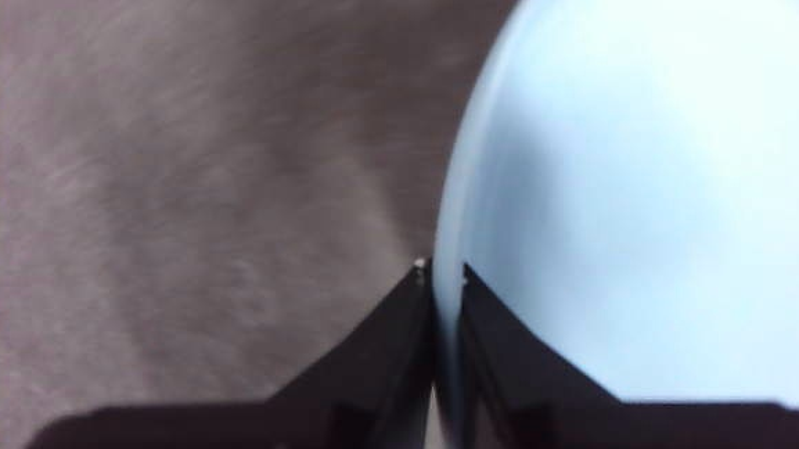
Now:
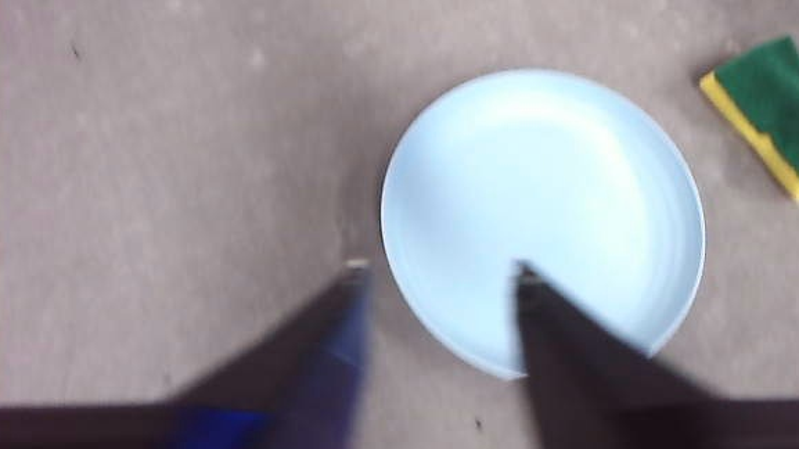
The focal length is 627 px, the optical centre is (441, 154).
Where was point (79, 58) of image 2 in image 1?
out of view
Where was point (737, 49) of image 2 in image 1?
out of view
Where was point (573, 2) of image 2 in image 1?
out of view
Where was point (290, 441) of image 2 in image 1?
on the gripper
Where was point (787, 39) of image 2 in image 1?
out of view
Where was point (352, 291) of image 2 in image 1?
on the gripper
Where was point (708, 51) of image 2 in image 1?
out of view
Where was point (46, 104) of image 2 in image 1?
out of view
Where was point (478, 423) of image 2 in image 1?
out of view
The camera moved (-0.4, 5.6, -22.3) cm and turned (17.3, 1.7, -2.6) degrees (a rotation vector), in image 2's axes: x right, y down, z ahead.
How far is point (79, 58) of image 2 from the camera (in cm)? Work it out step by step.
Match in image 1: out of view, so can't triangulate
Depth ≈ 46.3 cm
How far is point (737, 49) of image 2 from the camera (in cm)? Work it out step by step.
Match in image 1: out of view, so can't triangulate
Depth ≈ 48.1 cm
